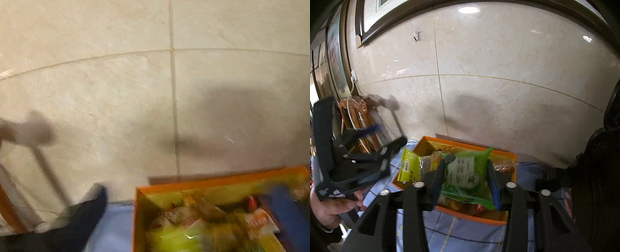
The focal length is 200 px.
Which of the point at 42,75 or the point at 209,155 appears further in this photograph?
the point at 209,155

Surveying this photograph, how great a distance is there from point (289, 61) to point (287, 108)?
0.280ft

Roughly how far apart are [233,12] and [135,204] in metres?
0.317

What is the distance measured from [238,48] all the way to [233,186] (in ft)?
0.777

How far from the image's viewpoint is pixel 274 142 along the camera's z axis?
1.089ft

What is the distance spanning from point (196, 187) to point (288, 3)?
336 mm

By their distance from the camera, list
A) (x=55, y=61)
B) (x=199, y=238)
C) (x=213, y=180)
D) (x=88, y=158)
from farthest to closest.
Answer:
(x=88, y=158) → (x=213, y=180) → (x=55, y=61) → (x=199, y=238)

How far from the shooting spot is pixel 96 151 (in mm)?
368

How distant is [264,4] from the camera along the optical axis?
212 mm

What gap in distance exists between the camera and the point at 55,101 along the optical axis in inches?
12.47

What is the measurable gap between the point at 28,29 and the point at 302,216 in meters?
0.380

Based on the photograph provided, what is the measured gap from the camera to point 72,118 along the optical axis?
333 mm

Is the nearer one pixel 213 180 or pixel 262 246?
pixel 262 246

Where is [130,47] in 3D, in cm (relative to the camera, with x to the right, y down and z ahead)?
(-3.7, -10.7, 26.5)

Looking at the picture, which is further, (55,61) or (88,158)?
(88,158)

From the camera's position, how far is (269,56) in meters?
0.251

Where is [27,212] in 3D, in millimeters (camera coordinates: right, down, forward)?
(-437, 274, 535)

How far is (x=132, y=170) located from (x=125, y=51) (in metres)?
0.223

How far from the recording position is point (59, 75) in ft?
0.960

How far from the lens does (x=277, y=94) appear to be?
281mm

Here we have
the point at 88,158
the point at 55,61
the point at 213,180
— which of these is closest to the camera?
the point at 55,61

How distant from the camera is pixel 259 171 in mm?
373

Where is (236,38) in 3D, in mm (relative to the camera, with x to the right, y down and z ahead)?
(108, -122, 245)
